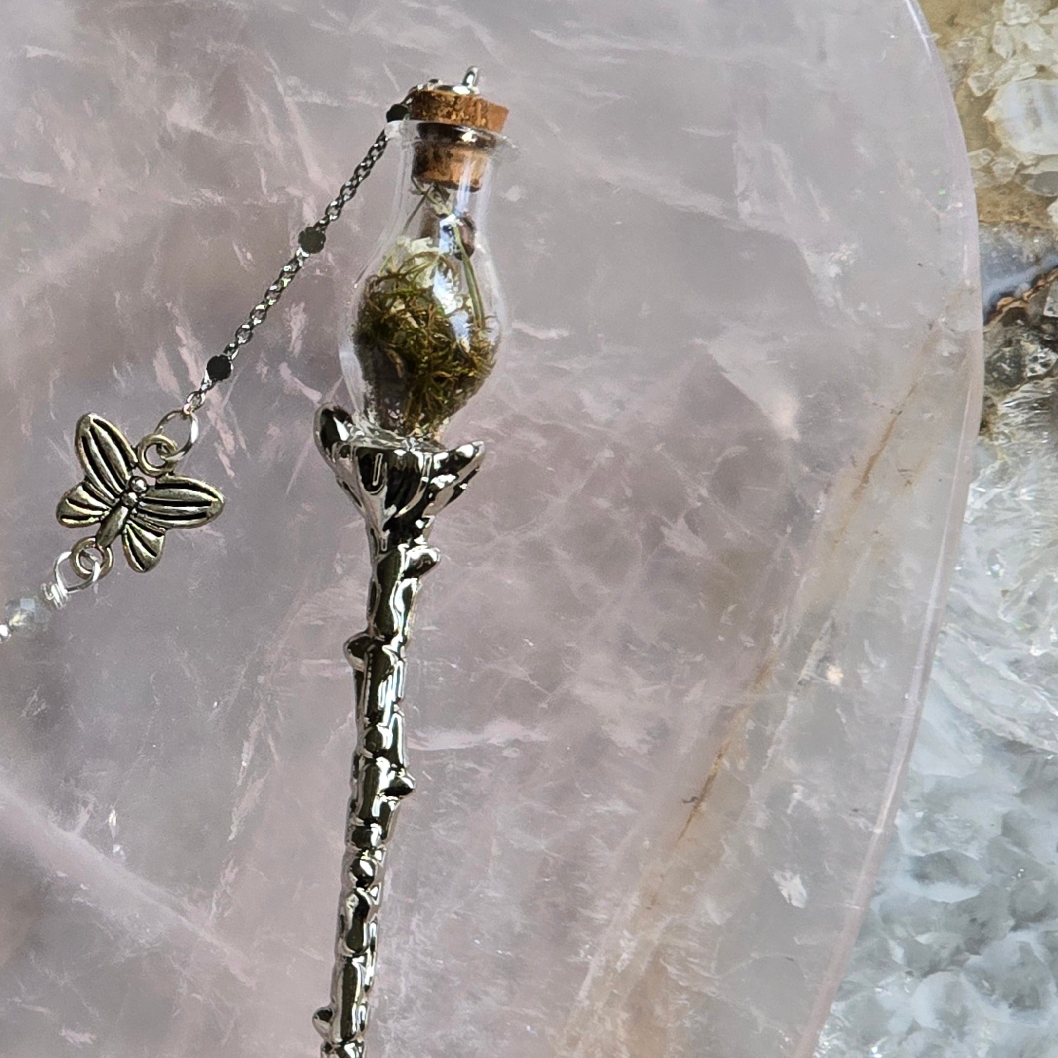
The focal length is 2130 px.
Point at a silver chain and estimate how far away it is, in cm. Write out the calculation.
Position in the image: (165, 444)
Edges: (7, 638), (472, 73)
Apparent span = sqrt((472 - 7)**2 + (638 - 73)**2) = 732 px
Actual span ~ 5.9 cm
Depth = focal length * actual span / apparent span = 2130 * 5.9 / 732 = 17.2 cm
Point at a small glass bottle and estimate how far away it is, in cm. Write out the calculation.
Position in the image: (431, 275)
Edges: (403, 433), (471, 73)
Apparent span = sqrt((471 - 403)**2 + (433 - 73)**2) = 366 px
Actual span ~ 2.8 cm
Depth = focal length * actual span / apparent span = 2130 * 2.8 / 366 = 16.3 cm
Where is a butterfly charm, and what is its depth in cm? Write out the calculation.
Position in the image: (131, 496)
Edges: (78, 454), (206, 523)
Apparent span = sqrt((206 - 78)**2 + (523 - 454)**2) = 145 px
Actual span ~ 1.2 cm
Depth = focal length * actual span / apparent span = 2130 * 1.2 / 145 = 17.6 cm
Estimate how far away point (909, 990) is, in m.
0.202
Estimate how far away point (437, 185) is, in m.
0.164
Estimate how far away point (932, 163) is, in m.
0.169
